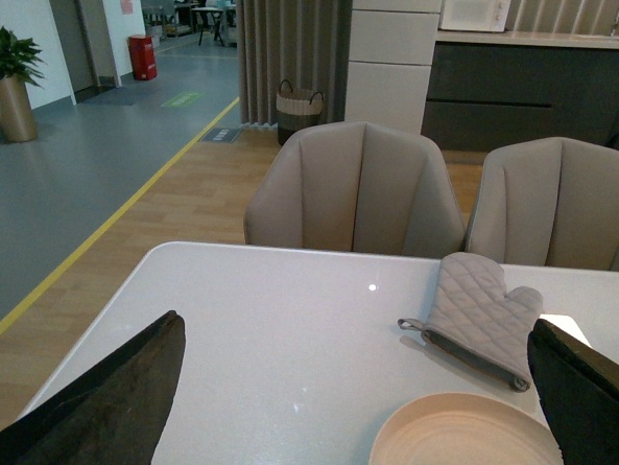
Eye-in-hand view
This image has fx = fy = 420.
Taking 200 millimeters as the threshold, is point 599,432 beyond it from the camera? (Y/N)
N
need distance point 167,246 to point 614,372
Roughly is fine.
Straight line: 782 millimeters.
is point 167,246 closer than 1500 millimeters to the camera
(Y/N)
Y
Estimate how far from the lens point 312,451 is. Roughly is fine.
Roughly 438 millimeters.
